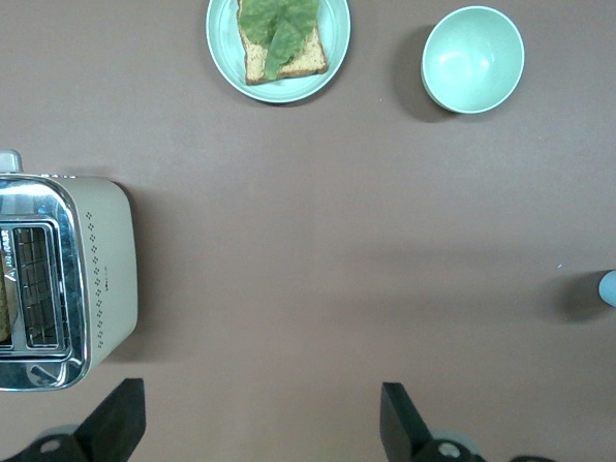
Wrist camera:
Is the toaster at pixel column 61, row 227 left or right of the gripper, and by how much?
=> 9.3 inches left.
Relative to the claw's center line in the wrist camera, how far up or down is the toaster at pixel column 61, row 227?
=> 2.6 inches up.
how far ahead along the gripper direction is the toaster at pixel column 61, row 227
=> Roughly 10.9 inches.
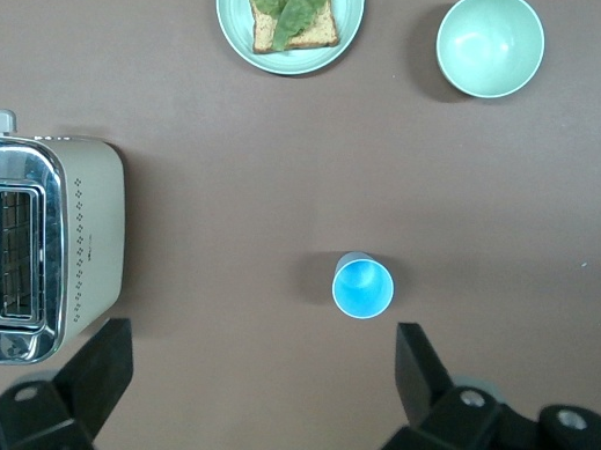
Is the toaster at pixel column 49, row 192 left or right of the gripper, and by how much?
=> 9.8 inches left.
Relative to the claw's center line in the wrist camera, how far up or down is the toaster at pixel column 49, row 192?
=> 0.7 inches up.
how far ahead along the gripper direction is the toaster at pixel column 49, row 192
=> Roughly 12.2 inches.
